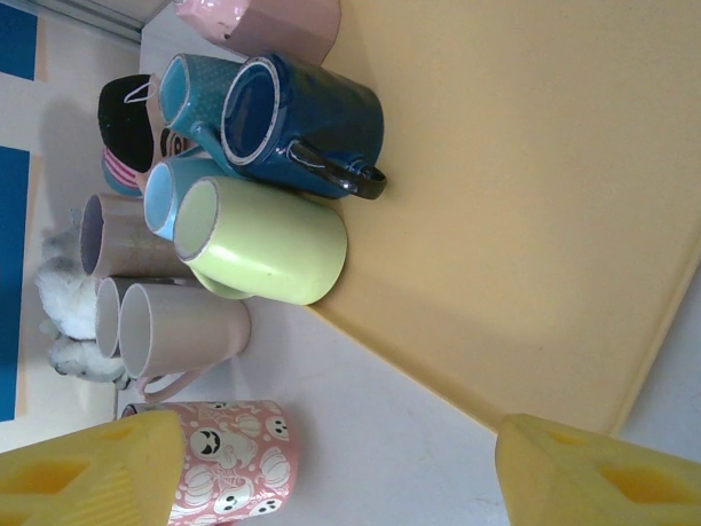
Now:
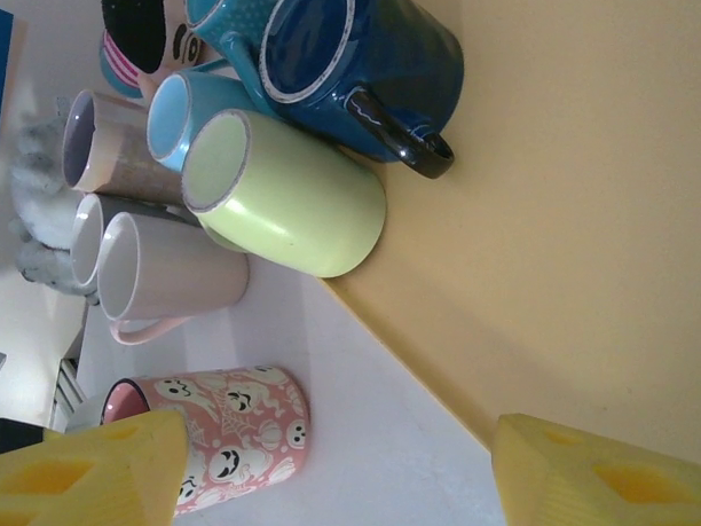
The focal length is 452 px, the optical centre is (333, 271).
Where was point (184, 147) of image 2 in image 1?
[173, 216]
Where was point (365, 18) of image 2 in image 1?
[289, 90]
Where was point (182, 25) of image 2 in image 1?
[165, 129]
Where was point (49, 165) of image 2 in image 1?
[70, 265]
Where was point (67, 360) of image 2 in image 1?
hidden
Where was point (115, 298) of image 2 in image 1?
[135, 358]
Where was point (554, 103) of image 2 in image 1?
[450, 121]
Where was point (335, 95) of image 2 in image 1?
[278, 150]
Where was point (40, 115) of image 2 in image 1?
[58, 226]
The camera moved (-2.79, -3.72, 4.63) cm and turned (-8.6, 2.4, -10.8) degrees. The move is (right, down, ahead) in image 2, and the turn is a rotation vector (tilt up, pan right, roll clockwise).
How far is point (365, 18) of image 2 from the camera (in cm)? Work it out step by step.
Match in image 1: (289, 90)
Lens distortion: small
Corrected for the turn = (289, 90) rotated by (8.6, -2.4, 10.8) degrees = (310, -2)
Disparity in x = 310 − 365 = -55 px
Pixels from centre = 310 − 333 = -23 px
Depth = (focal length × move right − pixels from centre × move ahead) ÷ disparity = (452 × (-2.79) − (-23) × 4.63) ÷ (-55) = (-1261.08 − (-106.49)) ÷ (-55) = -1154.59 ÷ (-55) = 21.0 cm
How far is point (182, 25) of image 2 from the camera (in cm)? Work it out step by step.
Match in image 1: (165, 129)
Lens distortion: small
Corrected for the turn = (165, 129) rotated by (8.6, -2.4, 10.8) degrees = (170, 13)
Disparity in x = 170 − 182 = -12 px
Pixels from centre = 170 − 333 = -163 px
Depth = (focal length × move right − pixels from centre × move ahead) ÷ disparity = (452 × (-2.79) − (-163) × 4.63) ÷ (-12) = (-1261.08 − (-754.69)) ÷ (-12) = -506.39 ÷ (-12) = 42.2 cm
